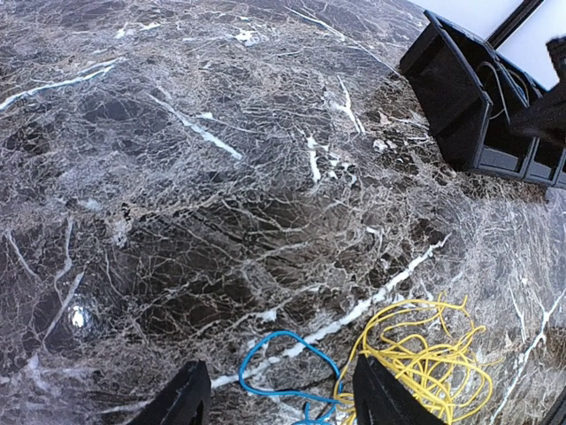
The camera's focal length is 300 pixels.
Query: how far till the fingertips are even with the yellow coil
Answer in a sentence.
Result: Depth-wise, along the approach, the yellow coil lies in front of the fingers by 5.4 centimetres.
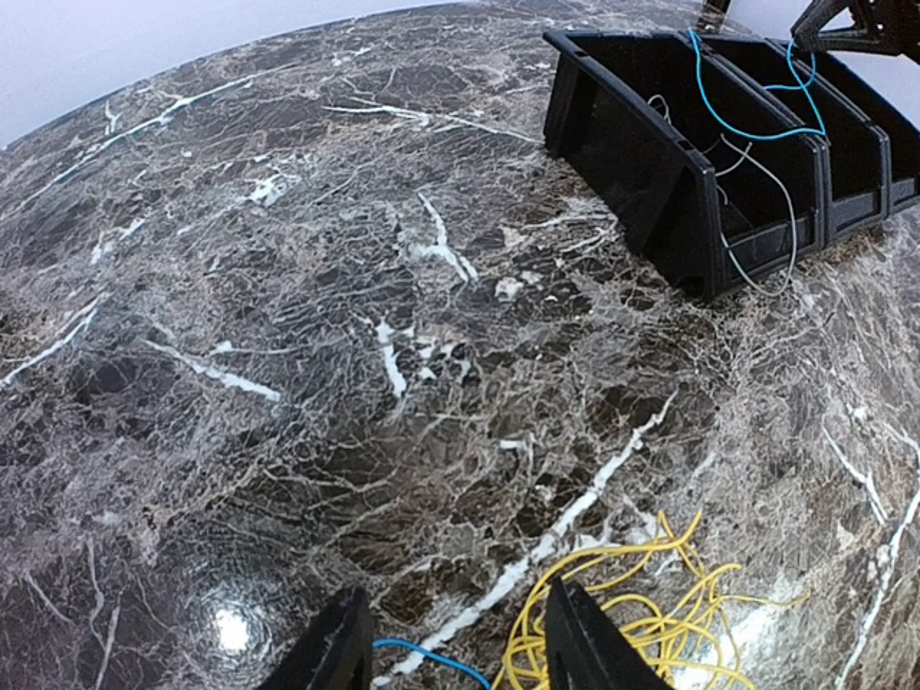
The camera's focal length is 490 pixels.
Query: how far till the fingertips are even with the yellow coil
Answer in a sentence.
Result: Depth-wise, along the approach, the yellow coil lies in front of the fingers by 3.8 centimetres.
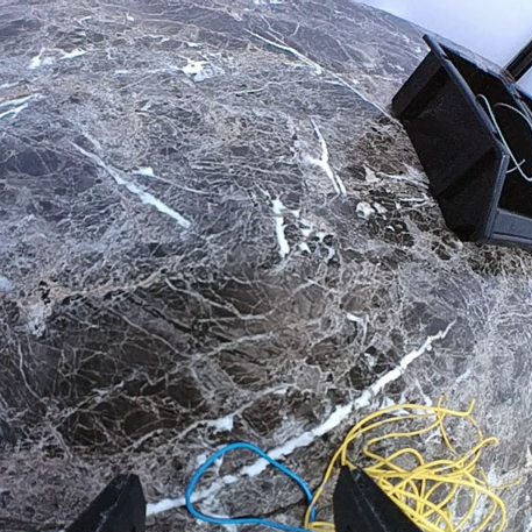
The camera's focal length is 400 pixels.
Query: how far till the fingertips are even with the yellow coil
Answer in a sentence.
Result: Depth-wise, along the approach, the yellow coil lies in front of the fingers by 5.9 centimetres.
